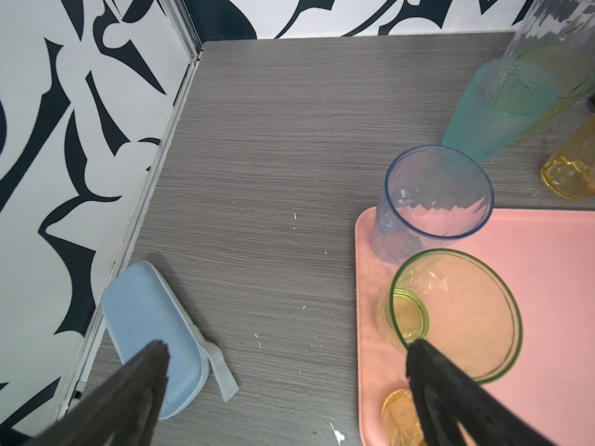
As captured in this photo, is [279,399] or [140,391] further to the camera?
[279,399]

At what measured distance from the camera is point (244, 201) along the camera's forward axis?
15.28 inches

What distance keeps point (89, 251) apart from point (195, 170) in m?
0.20

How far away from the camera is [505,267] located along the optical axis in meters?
0.32

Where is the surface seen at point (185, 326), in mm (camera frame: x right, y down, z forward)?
(-137, 117, 302)

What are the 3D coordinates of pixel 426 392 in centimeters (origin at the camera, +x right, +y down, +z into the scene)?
(4.3, 5.3, 8.7)

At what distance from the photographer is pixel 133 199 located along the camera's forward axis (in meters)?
0.46

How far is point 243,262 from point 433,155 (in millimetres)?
260

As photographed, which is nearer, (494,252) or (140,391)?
(140,391)

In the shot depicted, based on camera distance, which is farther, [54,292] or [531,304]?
[54,292]

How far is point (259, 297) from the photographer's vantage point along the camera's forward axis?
1.102 ft

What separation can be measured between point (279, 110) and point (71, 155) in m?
0.33

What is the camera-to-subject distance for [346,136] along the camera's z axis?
0.41m

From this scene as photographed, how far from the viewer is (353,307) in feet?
1.06

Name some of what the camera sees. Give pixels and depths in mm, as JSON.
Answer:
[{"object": "soft pale-blue pouch", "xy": [151, 328], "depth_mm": 294}]

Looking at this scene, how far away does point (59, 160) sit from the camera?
0.32 m

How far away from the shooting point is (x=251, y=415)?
0.29 meters

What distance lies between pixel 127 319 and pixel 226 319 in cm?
11.9
